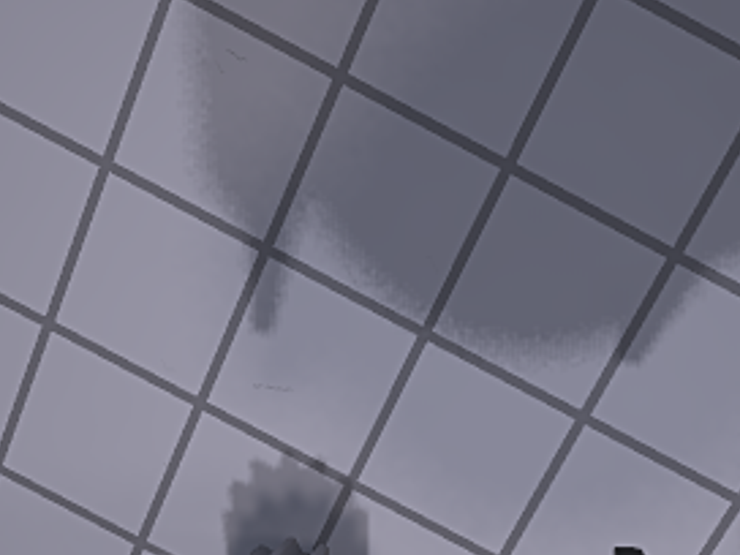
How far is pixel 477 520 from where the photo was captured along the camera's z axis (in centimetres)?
14.2

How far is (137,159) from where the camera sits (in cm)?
15.5

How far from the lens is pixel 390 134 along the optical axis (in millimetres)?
143

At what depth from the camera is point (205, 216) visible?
0.152 m

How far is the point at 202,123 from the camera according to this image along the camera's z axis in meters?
0.151

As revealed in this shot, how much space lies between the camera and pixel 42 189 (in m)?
0.160

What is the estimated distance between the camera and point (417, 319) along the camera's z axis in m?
0.143

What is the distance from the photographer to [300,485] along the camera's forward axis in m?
0.150

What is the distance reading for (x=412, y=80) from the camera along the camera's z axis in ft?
0.464
